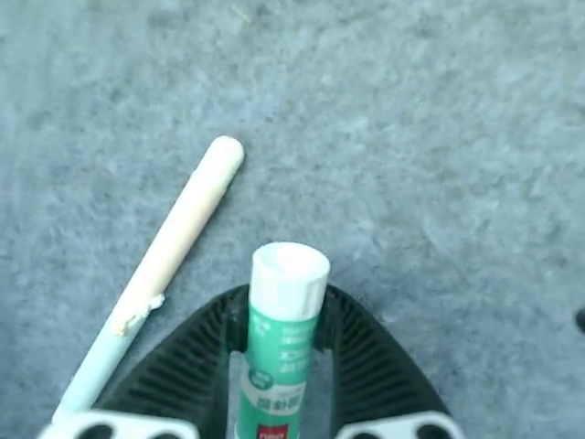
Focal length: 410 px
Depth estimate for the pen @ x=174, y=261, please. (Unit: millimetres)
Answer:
About 145 mm
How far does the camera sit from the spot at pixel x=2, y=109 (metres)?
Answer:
About 0.150 m
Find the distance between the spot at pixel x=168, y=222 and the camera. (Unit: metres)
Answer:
About 0.141 m
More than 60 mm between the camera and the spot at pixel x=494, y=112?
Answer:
Yes
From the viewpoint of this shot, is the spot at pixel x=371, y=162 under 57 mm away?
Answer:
No
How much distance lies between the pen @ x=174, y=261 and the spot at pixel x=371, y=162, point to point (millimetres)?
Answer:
About 76 mm
